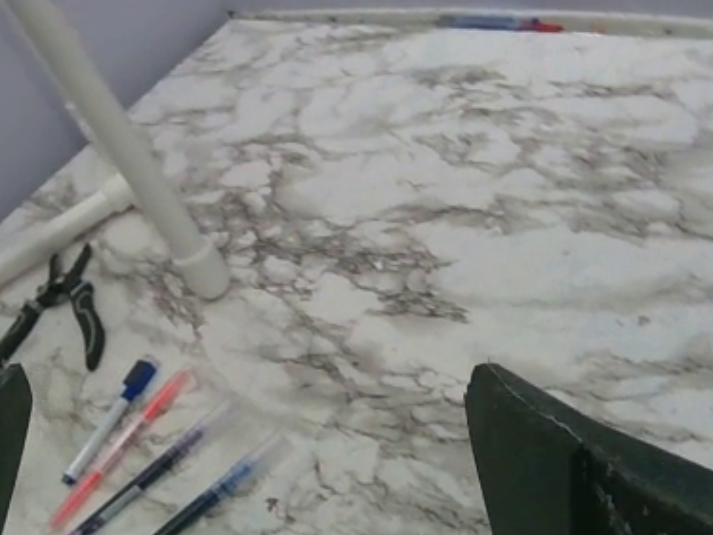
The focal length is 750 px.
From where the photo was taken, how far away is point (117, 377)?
55.9 centimetres

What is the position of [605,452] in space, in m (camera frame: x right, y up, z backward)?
(0.031, -0.023, -0.097)

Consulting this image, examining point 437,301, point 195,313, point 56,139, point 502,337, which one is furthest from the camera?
point 56,139

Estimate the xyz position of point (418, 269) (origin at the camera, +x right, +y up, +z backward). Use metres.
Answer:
(0.043, -0.001, -0.545)

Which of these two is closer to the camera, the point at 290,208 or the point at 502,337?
the point at 502,337

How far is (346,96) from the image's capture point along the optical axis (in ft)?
2.45

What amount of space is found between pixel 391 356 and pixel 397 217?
13.7 cm

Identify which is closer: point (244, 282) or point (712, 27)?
point (244, 282)

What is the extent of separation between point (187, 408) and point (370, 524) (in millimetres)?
167

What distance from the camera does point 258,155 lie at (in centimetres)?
71.8

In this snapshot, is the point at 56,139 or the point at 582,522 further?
the point at 56,139

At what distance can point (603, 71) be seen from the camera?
25.29 inches

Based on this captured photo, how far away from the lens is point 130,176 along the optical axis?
499 millimetres

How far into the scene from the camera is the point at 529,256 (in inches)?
20.57

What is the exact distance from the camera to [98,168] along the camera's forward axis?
2.627 ft

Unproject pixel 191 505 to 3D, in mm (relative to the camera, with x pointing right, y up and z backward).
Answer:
(-102, -147, -450)

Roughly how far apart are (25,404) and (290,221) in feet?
1.62

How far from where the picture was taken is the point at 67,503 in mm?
482

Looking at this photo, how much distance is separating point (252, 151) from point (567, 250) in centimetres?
33.6

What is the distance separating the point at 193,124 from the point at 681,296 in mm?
531

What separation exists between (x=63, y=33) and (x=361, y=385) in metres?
0.28

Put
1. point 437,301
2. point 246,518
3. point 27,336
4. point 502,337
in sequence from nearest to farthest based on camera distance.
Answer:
point 246,518, point 502,337, point 437,301, point 27,336

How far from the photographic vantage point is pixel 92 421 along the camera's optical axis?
53.3cm
